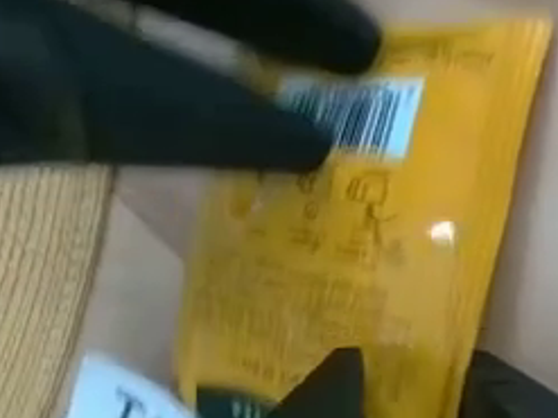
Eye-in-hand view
Prompt: Check if the surface at column 513, row 405 is closer to camera than the surface at column 335, row 163.
Response: Yep.

Prompt: in the picture how much farther away the surface at column 147, row 401 is than the surface at column 326, row 367
Response: 4.6 cm.

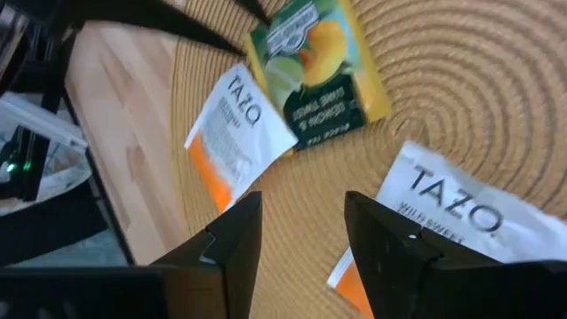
Prompt: Check if the surface at column 138, row 295 is closer to camera than the surface at column 459, row 118.
Response: Yep.

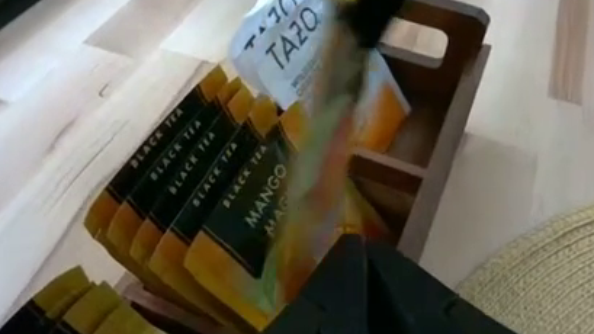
Prompt: Check if the surface at column 179, row 251 is closer to camera than the surface at column 432, row 60.
Response: Yep.

